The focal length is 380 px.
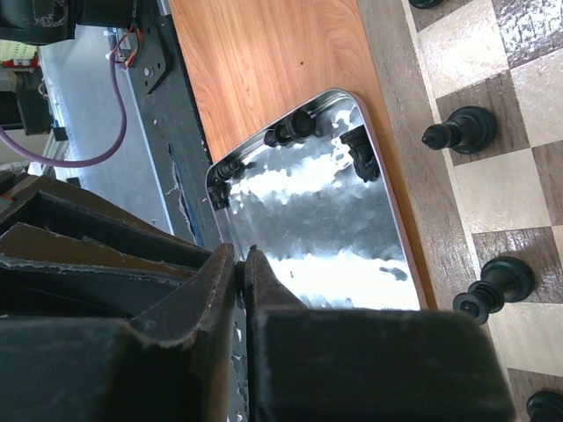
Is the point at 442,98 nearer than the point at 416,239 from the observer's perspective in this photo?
Yes

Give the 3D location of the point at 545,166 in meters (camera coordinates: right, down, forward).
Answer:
(0.098, -0.017, 0.146)

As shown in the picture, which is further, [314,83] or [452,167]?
[314,83]

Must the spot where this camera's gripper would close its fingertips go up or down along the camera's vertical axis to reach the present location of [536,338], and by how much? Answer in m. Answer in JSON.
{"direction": "down", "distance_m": 0.035}

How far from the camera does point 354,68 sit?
22.6 cm

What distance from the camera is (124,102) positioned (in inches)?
19.29

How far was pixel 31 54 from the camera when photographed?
825 mm

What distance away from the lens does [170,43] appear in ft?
1.224

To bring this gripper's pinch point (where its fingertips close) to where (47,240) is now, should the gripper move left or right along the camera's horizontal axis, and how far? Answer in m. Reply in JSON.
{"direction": "left", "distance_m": 0.062}

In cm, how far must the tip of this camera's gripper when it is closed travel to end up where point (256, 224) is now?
17.7

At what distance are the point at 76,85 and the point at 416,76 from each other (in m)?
0.652

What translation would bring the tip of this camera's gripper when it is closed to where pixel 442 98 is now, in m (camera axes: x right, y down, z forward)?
(0.086, -0.066, 0.019)

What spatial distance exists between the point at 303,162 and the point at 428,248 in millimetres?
110

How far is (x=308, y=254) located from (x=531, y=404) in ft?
0.506

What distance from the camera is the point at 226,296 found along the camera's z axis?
0.313 feet

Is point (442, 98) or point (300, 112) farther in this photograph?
point (300, 112)

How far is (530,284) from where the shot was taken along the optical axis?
155mm

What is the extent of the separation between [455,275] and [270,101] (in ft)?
0.583

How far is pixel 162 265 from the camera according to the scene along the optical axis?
0.141 metres

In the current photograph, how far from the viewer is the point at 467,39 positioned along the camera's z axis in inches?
6.12

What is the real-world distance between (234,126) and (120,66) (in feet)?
0.809

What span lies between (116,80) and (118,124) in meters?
0.063

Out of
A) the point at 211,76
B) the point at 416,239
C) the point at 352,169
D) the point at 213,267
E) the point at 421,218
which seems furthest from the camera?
the point at 211,76

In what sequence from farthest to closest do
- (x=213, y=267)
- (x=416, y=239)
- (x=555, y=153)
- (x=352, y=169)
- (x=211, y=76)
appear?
(x=211, y=76), (x=352, y=169), (x=416, y=239), (x=555, y=153), (x=213, y=267)

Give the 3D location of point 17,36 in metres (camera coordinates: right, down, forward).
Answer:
(-0.239, -0.158, 0.322)

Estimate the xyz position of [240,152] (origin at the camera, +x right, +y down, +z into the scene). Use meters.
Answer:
(-0.035, -0.049, 0.317)

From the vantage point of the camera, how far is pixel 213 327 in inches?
2.81
